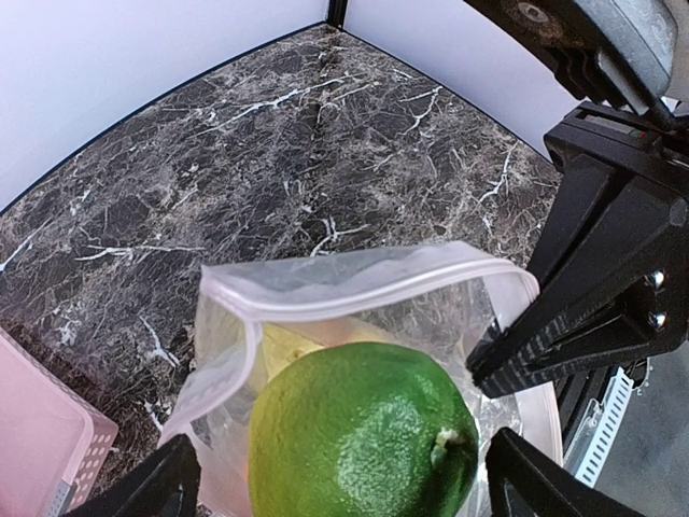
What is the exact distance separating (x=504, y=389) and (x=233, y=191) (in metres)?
0.406

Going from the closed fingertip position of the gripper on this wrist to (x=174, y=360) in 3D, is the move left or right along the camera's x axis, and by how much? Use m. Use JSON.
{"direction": "left", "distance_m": 0.165}

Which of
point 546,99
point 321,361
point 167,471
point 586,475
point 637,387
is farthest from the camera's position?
point 546,99

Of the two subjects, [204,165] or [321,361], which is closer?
[321,361]

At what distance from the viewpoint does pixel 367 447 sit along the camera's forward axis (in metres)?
0.080

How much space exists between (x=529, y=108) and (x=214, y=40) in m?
0.579

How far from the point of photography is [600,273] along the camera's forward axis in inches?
3.14

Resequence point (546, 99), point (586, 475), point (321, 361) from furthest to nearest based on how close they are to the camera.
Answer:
point (546, 99) > point (586, 475) > point (321, 361)

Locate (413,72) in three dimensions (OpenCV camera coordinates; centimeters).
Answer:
(14.9, -35.4, 62.9)

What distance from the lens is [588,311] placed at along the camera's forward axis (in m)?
0.085

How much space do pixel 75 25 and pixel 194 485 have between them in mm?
546

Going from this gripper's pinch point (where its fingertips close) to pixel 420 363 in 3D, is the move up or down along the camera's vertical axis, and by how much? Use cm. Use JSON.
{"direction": "up", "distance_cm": 2.5}

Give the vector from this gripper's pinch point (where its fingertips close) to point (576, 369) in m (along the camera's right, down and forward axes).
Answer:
(0.078, -0.017, 0.010)

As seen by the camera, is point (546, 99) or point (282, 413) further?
point (546, 99)

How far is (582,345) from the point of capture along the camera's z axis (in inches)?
4.03

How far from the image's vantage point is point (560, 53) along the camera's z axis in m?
0.066

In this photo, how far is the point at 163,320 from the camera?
35.9 centimetres

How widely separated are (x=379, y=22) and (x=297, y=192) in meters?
0.487

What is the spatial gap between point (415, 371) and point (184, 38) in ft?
2.048

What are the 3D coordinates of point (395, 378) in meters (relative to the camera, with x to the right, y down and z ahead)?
(0.015, 0.030, 0.091)

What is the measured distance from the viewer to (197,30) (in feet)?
1.662

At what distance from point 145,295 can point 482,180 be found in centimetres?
47.9

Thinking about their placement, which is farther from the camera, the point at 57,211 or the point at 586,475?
the point at 57,211

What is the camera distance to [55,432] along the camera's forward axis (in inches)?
9.88

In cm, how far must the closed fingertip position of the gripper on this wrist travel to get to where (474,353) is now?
5.1

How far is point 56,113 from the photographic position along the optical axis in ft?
1.313

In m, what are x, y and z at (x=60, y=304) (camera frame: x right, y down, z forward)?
(-0.319, 0.051, 0.346)
